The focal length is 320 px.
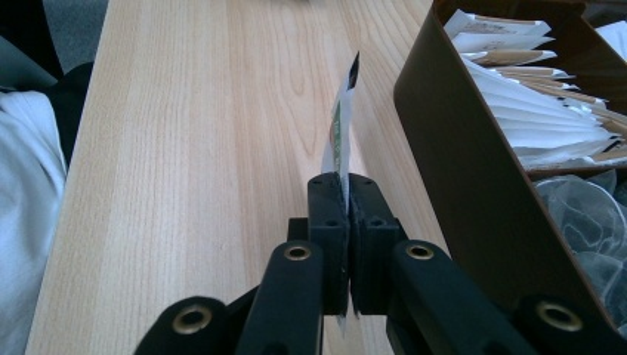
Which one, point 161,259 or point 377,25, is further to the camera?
point 377,25

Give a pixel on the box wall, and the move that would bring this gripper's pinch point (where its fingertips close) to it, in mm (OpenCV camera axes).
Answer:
(473, 170), offset (65, -12, 33)

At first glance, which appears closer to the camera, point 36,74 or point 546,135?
point 546,135

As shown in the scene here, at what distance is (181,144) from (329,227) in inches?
5.10

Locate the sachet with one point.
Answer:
[340, 133]

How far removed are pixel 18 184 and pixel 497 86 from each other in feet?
0.817

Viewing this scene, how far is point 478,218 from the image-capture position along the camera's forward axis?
14.5 cm

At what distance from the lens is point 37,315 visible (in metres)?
0.128

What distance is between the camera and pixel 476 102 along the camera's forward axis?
0.464 feet

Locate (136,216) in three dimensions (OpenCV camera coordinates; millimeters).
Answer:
(-84, 18, 153)

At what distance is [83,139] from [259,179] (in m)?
0.097

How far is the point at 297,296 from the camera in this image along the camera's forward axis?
0.058m

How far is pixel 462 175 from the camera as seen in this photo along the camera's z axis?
15.4 centimetres

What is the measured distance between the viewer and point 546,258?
0.112 meters

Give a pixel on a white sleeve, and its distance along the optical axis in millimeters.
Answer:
(22, 184), 166 millimeters

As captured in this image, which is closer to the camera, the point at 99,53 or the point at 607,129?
the point at 607,129

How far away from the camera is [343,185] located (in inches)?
3.81

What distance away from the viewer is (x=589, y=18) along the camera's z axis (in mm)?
222

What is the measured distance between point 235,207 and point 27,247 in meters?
0.097

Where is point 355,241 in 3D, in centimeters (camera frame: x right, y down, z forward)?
(1.1, 1.6, 8.1)
